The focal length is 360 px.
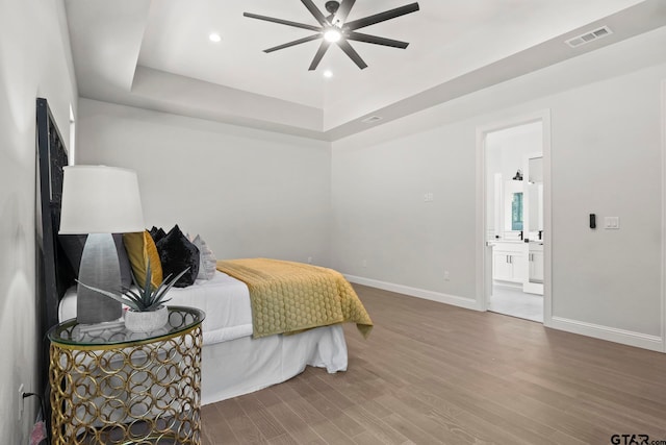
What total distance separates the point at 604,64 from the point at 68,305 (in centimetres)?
462

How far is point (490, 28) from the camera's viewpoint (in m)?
3.59

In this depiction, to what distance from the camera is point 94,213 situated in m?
1.42

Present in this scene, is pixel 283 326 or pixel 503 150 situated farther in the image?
pixel 503 150

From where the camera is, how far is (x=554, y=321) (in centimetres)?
368

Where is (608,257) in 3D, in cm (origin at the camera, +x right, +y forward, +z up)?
(258, 333, -33)

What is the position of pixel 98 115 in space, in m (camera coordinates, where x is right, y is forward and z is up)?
(-3.12, 4.73, 1.43)

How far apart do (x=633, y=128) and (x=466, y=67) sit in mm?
1656

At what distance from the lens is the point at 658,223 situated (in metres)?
3.06

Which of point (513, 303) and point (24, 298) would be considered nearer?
point (24, 298)

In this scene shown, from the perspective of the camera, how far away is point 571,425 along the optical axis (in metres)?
1.90

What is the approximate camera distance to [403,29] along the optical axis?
3705 millimetres

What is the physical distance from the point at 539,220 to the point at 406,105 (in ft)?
11.2

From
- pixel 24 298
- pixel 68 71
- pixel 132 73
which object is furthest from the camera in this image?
pixel 132 73

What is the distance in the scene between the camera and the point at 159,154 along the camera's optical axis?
16.9ft

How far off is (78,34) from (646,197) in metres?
5.14

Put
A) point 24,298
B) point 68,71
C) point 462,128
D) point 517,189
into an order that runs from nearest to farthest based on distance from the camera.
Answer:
point 24,298 → point 68,71 → point 462,128 → point 517,189

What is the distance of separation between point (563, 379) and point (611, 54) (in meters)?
2.96

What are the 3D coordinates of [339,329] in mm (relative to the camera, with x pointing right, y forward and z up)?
(51, 2695, -813)

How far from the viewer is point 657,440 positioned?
5.81ft

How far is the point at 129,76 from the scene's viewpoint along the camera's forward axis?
4.00 meters

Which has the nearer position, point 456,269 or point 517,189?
point 456,269

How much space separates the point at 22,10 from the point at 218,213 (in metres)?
4.28
